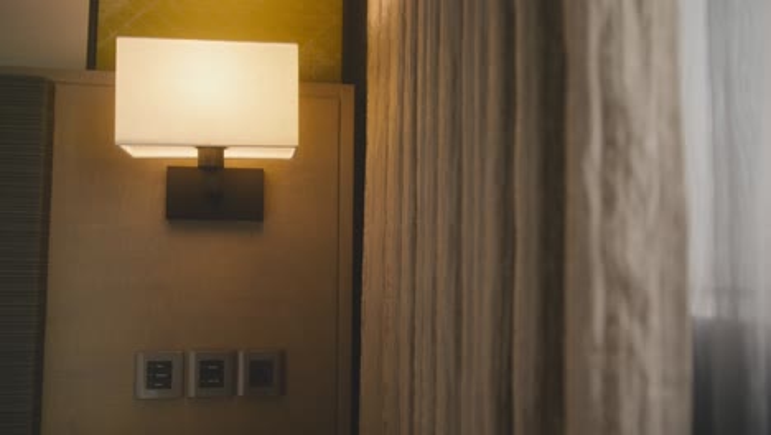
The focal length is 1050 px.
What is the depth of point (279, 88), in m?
1.824
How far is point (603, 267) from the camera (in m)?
1.027
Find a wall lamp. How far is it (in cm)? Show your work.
Location: (208, 117)
Endpoints: (119, 38), (262, 172)
Apparent size = √((262 − 119)² + (172 − 38)²) = 196 px
Actual size ≈ 33.5 cm
Depth = focal length × actual size / apparent size = 1050 × 33.5 / 196 = 179.5 cm
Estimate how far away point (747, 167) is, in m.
1.032
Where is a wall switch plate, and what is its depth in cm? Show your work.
Location: (211, 373)
Endpoints: (188, 379), (234, 366)
Apparent size = √((234 − 188)² + (379 − 366)²) = 48 px
Actual size ≈ 8.8 cm
Depth = focal length × actual size / apparent size = 1050 × 8.8 / 48 = 192.5 cm
